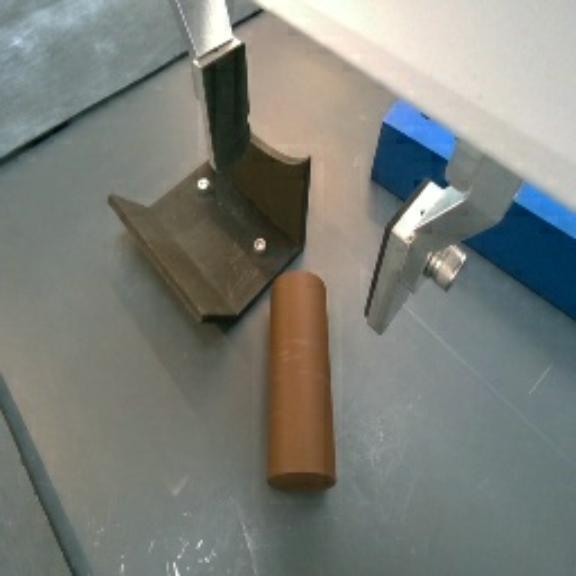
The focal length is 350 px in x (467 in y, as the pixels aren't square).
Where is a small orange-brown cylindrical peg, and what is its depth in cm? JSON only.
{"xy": [300, 435], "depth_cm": 19.4}
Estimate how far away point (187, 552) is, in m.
0.20
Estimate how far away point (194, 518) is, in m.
0.21
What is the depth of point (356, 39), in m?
0.07
